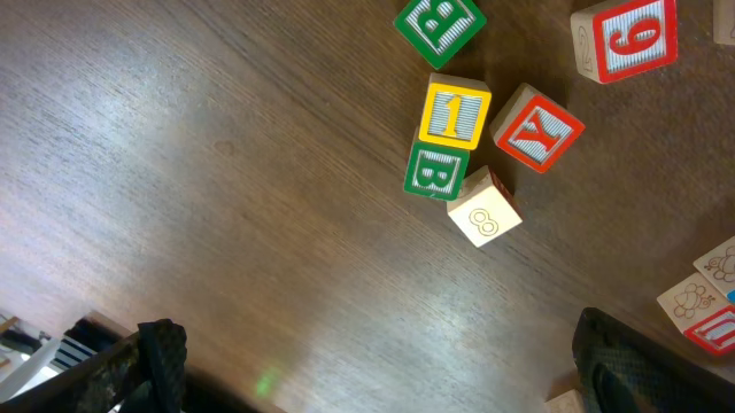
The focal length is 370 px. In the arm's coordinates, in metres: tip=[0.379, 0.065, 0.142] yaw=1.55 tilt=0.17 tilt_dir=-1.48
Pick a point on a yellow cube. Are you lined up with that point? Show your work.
Yellow cube: at (457, 96)
Going straight down, the gripper lands at: (403, 167)
Offset right in the picture ≈ 0.023 m
Offset up in the picture ≈ 0.039 m
Picture right, in the arm's axes = (cos(yaw), sin(yaw)) = (cos(1.55), sin(1.55)) = (0.021, 1.000)
Picture up, in the arm's axes = (-sin(yaw), cos(yaw)) = (-1.000, 0.021)
Move = offset right · picture right + offset up · picture up = 0.023 · (0.021, 1.000) + 0.039 · (-1.000, 0.021) = (-0.039, 0.024) m
New position = tip + move = (0.379, 0.065) + (-0.039, 0.024) = (0.340, 0.089) m
Length of the move = √((-0.039)² + 0.024²) = 0.046 m
Lined up (within 0.02 m)? 0.046 ≥ 0.02, so no
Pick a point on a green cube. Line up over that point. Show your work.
Green cube: at (438, 23)
Going straight down, the gripper lands at: (403, 167)
Offset right in the picture ≈ 0.012 m
Offset up in the picture ≈ 0.071 m
Picture right, in the arm's axes = (cos(yaw), sin(yaw)) = (cos(1.55), sin(1.55)) = (0.021, 1.000)
Picture up, in the arm's axes = (-sin(yaw), cos(yaw)) = (-1.000, 0.021)
Move = offset right · picture right + offset up · picture up = 0.012 · (0.021, 1.000) + 0.071 · (-1.000, 0.021) = (-0.071, 0.013) m
New position = tip + move = (0.379, 0.065) + (-0.071, 0.013) = (0.308, 0.078) m
Length of the move = √((-0.071)² + 0.013²) = 0.072 m
Already lined up (within 0.02 m)? 0.072 ≥ 0.02, so no
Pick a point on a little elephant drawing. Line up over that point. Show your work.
Little elephant drawing: at (718, 263)
Going straight down, the gripper lands at: (403, 167)
Offset right in the picture ≈ 0.185 m
Offset up in the picture ≈ -0.051 m
Picture right, in the arm's axes = (cos(yaw), sin(yaw)) = (cos(1.55), sin(1.55)) = (0.021, 1.000)
Picture up, in the arm's axes = (-sin(yaw), cos(yaw)) = (-1.000, 0.021)
Move = offset right · picture right + offset up · picture up = 0.185 · (0.021, 1.000) + (-0.051) · (-1.000, 0.021) = (0.055, 0.184) m
New position = tip + move = (0.379, 0.065) + (0.055, 0.184) = (0.434, 0.249) m
Length of the move = √(0.055² + 0.184²) = 0.192 m
Already lined up (within 0.02 m)? 0.192 ≥ 0.02, so no
